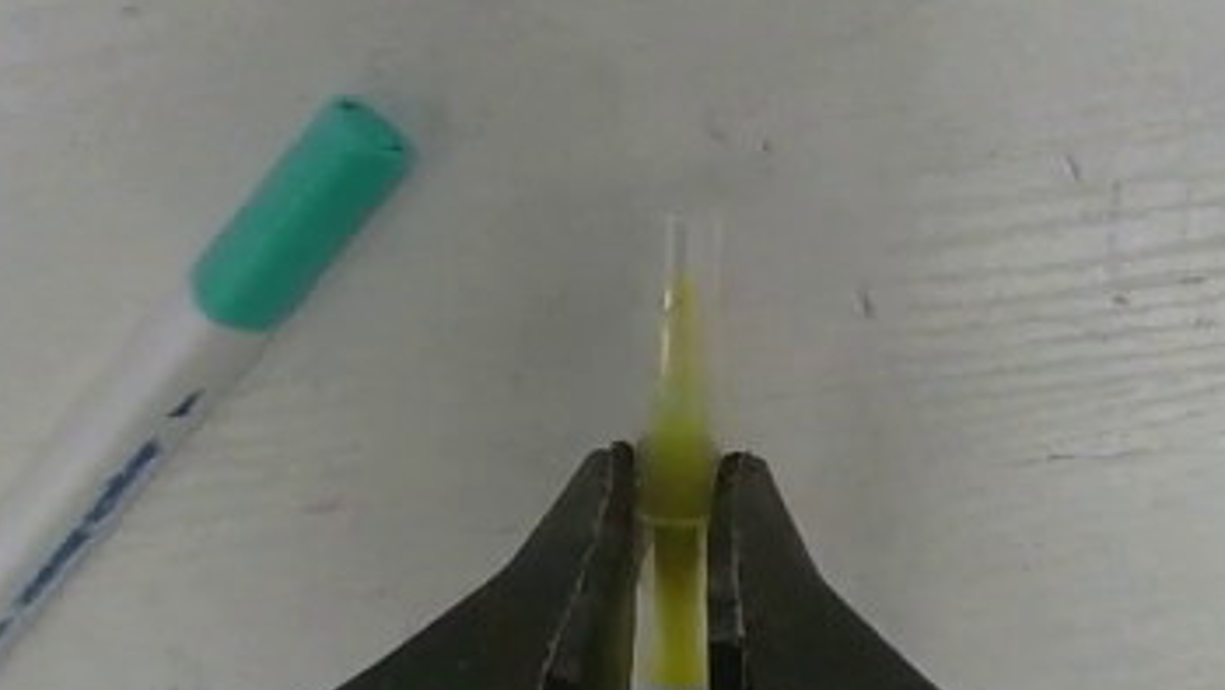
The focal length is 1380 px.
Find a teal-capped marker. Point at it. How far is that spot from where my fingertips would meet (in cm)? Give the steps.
Where the fingertips would meet: pixel (681, 492), depth ≈ 14.9 cm
Teal-capped marker: pixel (344, 162), depth ≈ 16.4 cm
Forward = object depth - fingertip depth = 16.4 - 14.9 = 1.5 cm
Right of the fingertips ≈ -4.1 cm
Down from the fingertips ≈ -3.8 cm
Distance = sqrt(forward^2 + right^2 + down^2) = sqrt(1.5^2 + (-4.1)^2 + (-3.8)^2) = 5.8 cm
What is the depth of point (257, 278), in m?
0.168
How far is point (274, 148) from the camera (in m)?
0.170
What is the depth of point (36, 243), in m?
0.175
